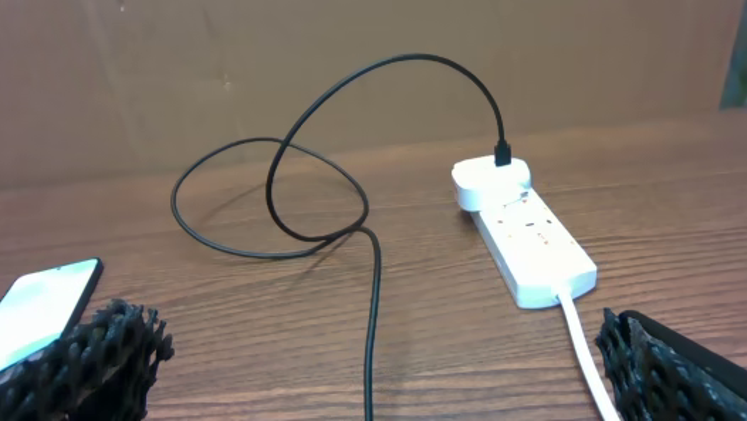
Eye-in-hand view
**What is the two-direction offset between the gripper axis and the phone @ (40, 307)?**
29.6 cm to the left, 20.1 cm down

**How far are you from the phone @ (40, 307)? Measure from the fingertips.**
approximately 42.4 cm

